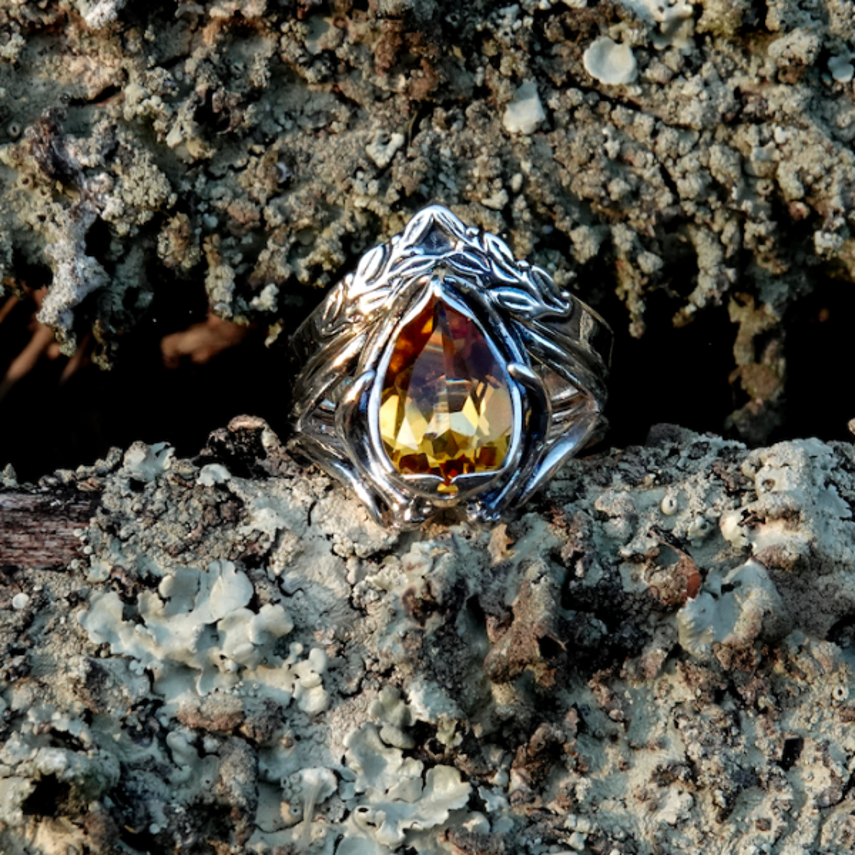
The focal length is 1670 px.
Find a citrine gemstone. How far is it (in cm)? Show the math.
Position in the image: (445, 398)
Opposite edges: (435, 295), (453, 493)
Size in the image = √((453 - 435)² + (493 - 295)²) = 199 px
Real size ≈ 1.3 cm
Depth = focal length · real size / size in the image = 1670 · 1.3 / 199 = 10.9 cm
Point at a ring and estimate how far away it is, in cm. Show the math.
Position in the image: (446, 376)
Opposite edges: (292, 413), (609, 334)
Size in the image = √((609 - 292)² + (413 - 334)²) = 327 px
Real size ≈ 2.2 cm
Depth = focal length · real size / size in the image = 1670 · 2.2 / 327 = 11.2 cm
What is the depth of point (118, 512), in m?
0.112
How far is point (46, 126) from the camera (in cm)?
11.9
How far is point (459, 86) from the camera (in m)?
0.125
